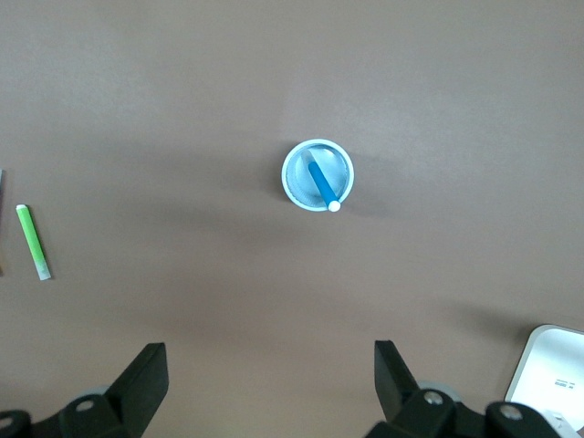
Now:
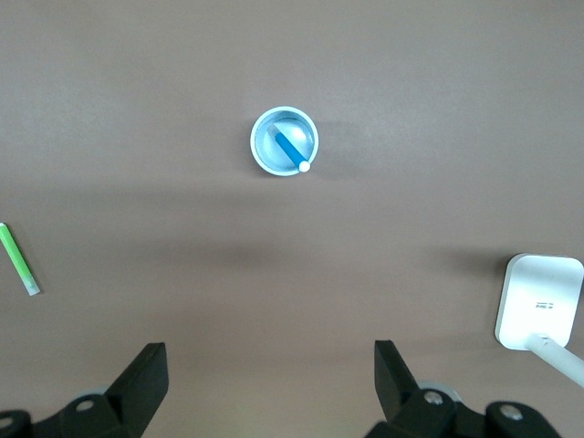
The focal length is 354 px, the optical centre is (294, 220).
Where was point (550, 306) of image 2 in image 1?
[571, 385]
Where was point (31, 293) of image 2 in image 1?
[42, 278]
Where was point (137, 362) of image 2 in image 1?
on the gripper
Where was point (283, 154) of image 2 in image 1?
[313, 185]
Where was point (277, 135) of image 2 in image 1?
[311, 164]
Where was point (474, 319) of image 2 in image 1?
[484, 382]
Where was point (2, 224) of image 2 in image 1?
[23, 206]
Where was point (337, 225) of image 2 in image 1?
[357, 263]
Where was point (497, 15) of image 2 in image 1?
[569, 69]
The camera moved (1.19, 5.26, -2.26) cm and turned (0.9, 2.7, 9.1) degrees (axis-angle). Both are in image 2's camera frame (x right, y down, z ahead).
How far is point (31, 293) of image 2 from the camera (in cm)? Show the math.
Same point in image 1: (42, 278)
Lens distortion: small
Without the rotation = (42, 278) rotated by (-0.9, -2.7, -9.1) degrees = (29, 328)
Disparity in y = 328 - 293 = 35 px
Pixels from centre = 328 - 220 = 108 px
Depth = (focal length * move down - pixels from centre * move ahead) / disparity = (354 * 5.26 - 108 * (-2.26)) / 35 = (1862.04 - (-244.08)) / 35 = 2106.12 / 35 = 60.2 cm
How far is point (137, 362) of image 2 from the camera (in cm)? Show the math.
Same point in image 1: it moves with the camera, so can't triangulate
Estimated depth ~ 13.0 cm
